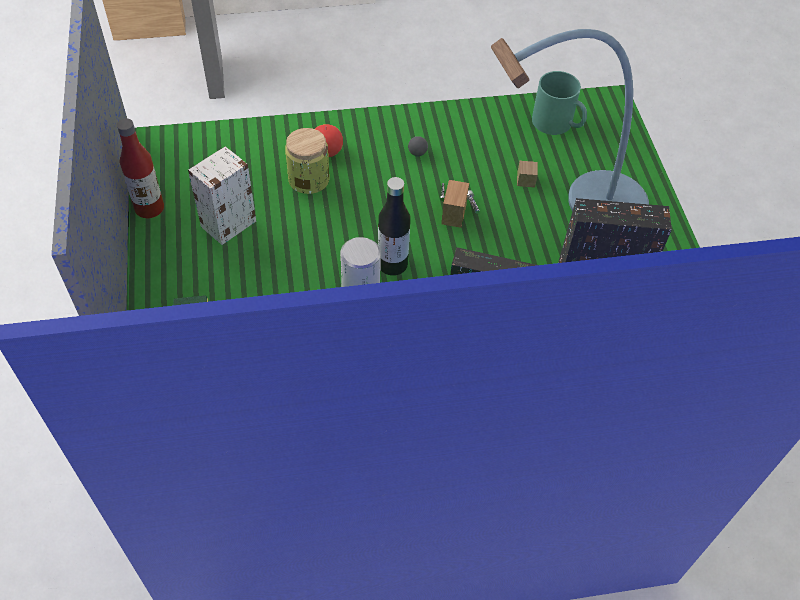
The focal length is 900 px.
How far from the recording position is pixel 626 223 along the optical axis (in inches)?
63.16

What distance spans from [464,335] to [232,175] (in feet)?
2.464

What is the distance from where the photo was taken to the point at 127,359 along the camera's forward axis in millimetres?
1046

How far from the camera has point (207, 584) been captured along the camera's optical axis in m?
1.683

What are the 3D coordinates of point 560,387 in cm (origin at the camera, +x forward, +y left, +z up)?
(127.2, -22.6, -12.3)

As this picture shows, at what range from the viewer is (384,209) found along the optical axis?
165.3 centimetres

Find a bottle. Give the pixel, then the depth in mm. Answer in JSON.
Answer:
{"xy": [394, 230], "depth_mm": 1663}

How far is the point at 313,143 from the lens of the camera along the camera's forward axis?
1818mm

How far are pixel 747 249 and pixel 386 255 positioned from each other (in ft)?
2.568

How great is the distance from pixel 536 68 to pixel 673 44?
549 mm

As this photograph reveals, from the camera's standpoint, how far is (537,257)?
5.945 ft

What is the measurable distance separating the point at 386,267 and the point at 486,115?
0.508 m

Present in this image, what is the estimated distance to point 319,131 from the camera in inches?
72.47

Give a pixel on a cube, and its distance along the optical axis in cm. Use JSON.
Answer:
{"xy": [527, 174], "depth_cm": 189.3}

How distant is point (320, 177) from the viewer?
73.20 inches

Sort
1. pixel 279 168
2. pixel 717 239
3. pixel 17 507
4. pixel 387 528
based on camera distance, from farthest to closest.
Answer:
1. pixel 717 239
2. pixel 17 507
3. pixel 279 168
4. pixel 387 528

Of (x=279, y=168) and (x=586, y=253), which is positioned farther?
(x=279, y=168)

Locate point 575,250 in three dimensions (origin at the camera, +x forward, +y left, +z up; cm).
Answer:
(166.9, -32.4, 9.1)

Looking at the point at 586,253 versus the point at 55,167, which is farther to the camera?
the point at 55,167
